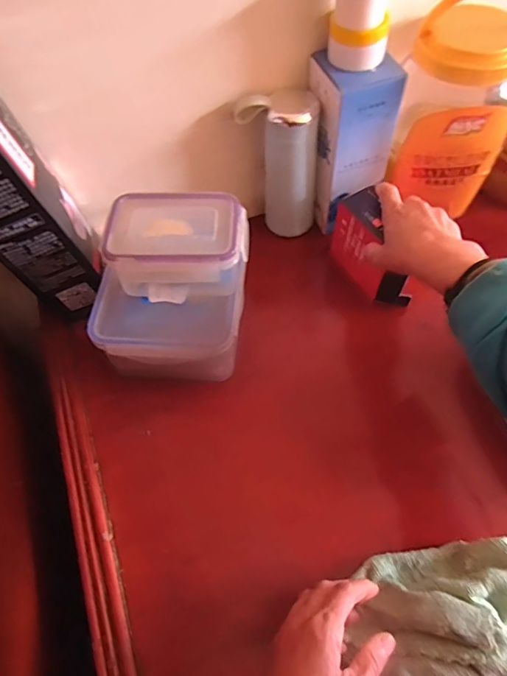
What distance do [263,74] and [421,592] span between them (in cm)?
52.3

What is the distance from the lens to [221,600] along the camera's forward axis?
0.41 m

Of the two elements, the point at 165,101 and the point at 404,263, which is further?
the point at 165,101

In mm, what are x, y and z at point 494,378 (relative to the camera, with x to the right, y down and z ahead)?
(169, 28, 326)

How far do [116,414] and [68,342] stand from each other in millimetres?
117

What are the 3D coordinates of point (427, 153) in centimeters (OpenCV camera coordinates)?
(19.3, -20.5, 51.7)

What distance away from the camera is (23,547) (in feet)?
1.42

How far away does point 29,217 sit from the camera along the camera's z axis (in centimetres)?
41.1

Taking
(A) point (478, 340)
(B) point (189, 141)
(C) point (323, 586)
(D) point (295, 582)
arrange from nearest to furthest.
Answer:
1. (A) point (478, 340)
2. (C) point (323, 586)
3. (D) point (295, 582)
4. (B) point (189, 141)

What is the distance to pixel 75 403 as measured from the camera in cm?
50.4

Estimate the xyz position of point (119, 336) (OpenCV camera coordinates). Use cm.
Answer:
(-13.6, -0.2, 47.2)

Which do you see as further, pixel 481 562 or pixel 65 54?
pixel 65 54

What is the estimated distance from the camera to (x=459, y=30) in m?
0.48

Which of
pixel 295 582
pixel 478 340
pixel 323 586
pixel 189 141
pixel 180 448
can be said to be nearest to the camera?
pixel 478 340

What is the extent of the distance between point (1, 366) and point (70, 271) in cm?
13.7

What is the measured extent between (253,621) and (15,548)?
0.23 metres

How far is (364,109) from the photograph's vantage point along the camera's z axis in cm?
46.8

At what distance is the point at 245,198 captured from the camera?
0.60m

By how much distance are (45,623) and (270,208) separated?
1.666 feet

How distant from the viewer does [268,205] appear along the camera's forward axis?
23.59 inches

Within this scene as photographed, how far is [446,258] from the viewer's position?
384 millimetres

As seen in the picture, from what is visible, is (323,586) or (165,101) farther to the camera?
(165,101)

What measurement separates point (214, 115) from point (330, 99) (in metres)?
0.13
